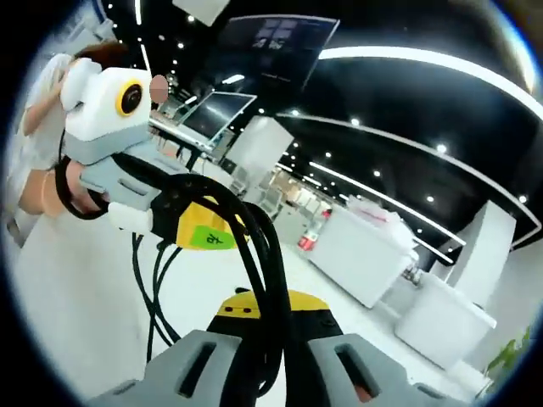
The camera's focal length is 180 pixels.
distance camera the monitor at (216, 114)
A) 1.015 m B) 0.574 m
B) 0.574 m
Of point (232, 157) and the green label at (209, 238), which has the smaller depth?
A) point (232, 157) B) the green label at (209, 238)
B) the green label at (209, 238)
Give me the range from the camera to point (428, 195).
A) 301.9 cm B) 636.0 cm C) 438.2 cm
A) 301.9 cm
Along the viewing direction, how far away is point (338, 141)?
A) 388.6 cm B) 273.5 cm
A) 388.6 cm
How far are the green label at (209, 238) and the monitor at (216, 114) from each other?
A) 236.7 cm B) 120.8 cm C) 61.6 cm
C) 61.6 cm
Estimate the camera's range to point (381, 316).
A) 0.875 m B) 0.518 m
B) 0.518 m
